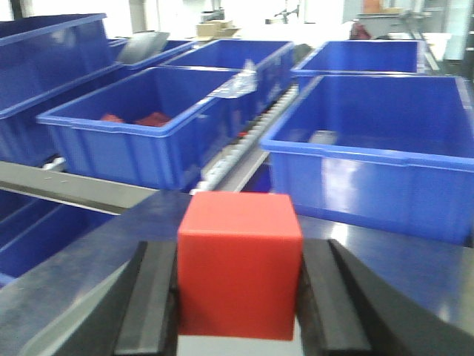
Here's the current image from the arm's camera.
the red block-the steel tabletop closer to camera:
red block
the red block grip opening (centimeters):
3.4
